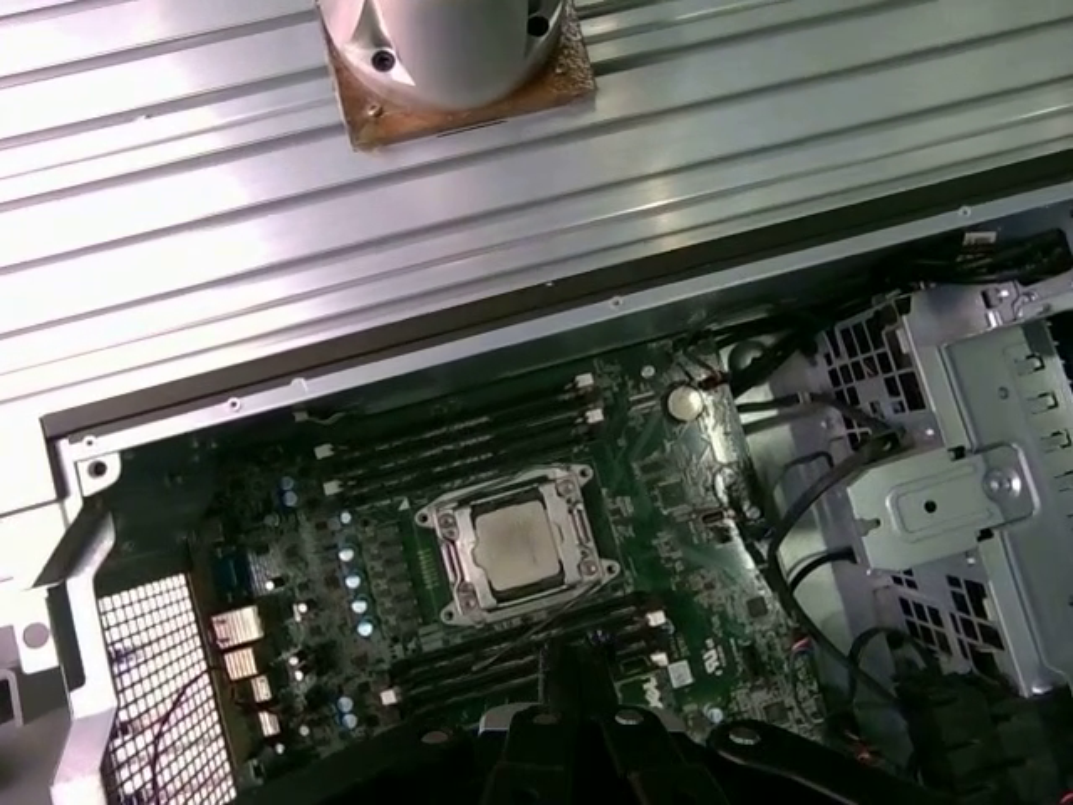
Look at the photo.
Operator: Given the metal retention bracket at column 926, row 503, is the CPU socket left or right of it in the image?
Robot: left
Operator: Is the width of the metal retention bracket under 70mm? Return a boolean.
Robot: true
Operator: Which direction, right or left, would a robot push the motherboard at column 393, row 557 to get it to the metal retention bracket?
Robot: right
